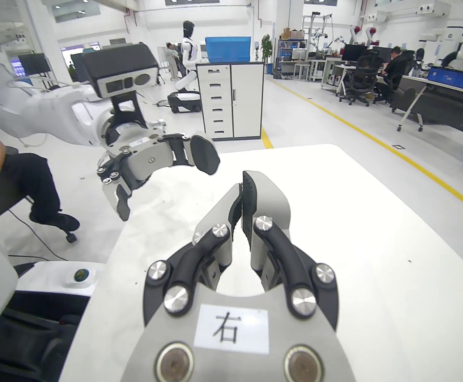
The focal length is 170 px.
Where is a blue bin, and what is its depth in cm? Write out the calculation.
Position in the image: (227, 49)
Edge pixels: (206, 50), (250, 48)
Size in the image = √((250 − 206)² + (50 − 48)²) = 44 px
Physical size ≈ 49.5 cm
Depth = focal length × physical size / size in the image = 170 × 49.5 / 44 = 191.2 cm
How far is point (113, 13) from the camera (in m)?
4.686
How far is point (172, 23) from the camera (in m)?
5.103
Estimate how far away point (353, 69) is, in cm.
401.6
